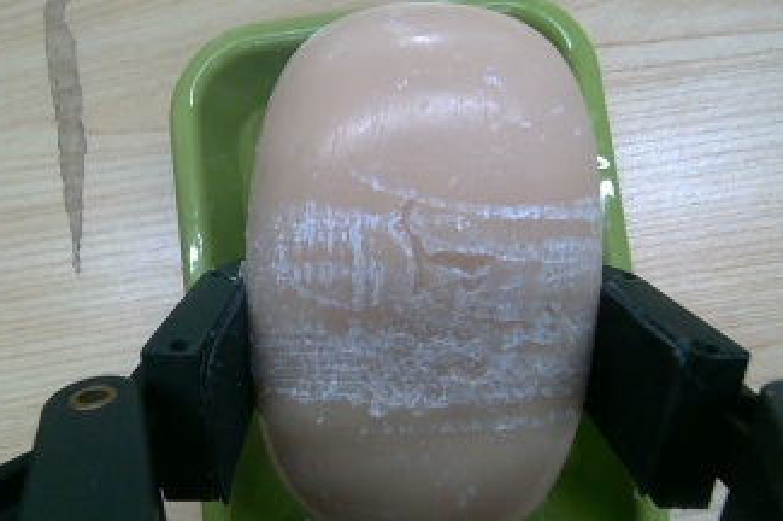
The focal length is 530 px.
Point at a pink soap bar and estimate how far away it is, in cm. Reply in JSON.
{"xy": [422, 268], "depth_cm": 6.9}
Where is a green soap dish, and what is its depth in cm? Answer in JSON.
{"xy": [201, 182], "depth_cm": 11.7}
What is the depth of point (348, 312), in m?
0.07
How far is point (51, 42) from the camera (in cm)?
15.8
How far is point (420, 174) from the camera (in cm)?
6.9
